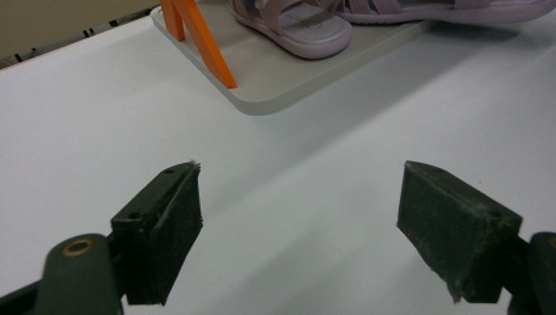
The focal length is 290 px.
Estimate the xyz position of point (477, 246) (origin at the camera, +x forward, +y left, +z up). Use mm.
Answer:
(67, -47, -21)

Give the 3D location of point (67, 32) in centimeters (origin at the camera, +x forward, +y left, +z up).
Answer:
(162.0, 120.9, 72.1)

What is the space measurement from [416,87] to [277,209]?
0.138m

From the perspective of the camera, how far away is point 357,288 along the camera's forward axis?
12.1 cm

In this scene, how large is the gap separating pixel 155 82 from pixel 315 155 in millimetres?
168

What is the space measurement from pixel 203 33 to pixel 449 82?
179 mm

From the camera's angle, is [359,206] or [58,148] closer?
[359,206]

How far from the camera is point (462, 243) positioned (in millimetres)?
71

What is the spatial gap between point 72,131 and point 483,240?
261mm

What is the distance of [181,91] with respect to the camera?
9.34 inches

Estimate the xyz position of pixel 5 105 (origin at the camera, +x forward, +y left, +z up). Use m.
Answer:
(0.256, 0.247, 0.047)

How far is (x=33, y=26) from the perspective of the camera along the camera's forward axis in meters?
1.528

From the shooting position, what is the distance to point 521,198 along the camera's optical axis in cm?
13.9

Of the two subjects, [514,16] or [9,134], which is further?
[9,134]

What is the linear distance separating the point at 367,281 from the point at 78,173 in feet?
0.618

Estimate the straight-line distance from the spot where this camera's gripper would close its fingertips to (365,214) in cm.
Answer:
5.1

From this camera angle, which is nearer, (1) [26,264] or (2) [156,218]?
(2) [156,218]

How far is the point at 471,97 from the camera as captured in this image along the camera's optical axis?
19.1 centimetres

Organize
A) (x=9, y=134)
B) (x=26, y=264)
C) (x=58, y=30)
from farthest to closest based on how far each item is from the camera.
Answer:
(x=58, y=30)
(x=9, y=134)
(x=26, y=264)

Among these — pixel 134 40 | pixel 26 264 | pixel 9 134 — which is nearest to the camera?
pixel 26 264

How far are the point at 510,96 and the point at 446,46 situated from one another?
7.2 centimetres

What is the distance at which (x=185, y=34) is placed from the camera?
281 mm

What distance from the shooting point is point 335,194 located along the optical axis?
15.4 cm

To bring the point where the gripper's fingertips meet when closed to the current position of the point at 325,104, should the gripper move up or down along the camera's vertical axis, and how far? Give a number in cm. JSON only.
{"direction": "up", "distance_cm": 4.6}

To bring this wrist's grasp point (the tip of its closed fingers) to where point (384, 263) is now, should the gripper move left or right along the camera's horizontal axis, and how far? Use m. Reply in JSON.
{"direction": "right", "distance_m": 0.038}

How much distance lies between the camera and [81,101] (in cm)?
24.6

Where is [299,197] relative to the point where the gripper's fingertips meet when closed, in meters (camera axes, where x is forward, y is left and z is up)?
(0.042, -0.002, -0.014)
